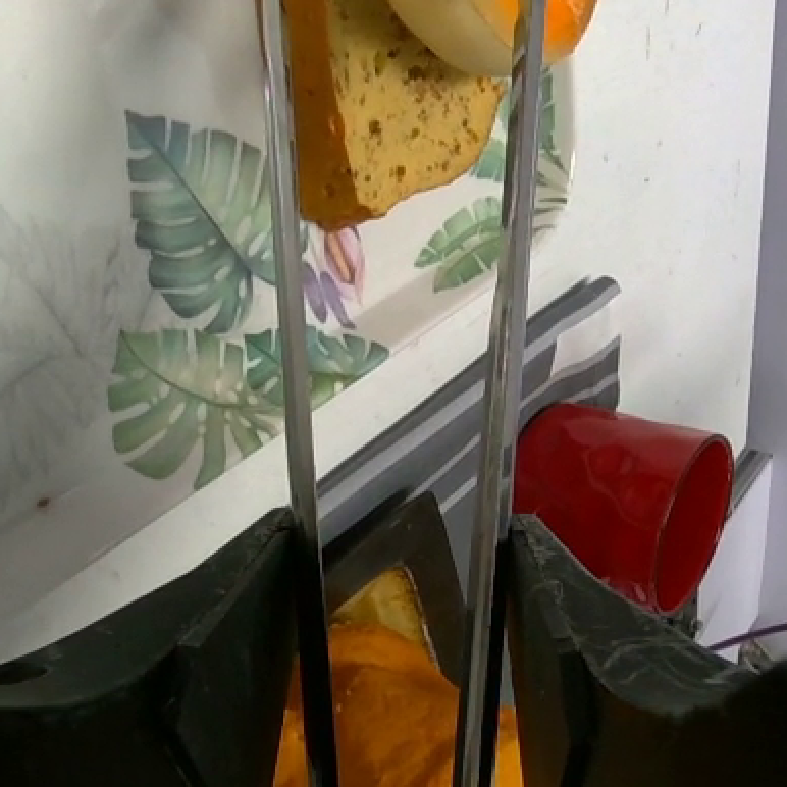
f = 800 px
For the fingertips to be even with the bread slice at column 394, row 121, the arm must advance 13.7 centimeters.
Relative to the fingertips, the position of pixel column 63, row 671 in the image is lower.
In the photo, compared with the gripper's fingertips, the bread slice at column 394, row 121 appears higher.
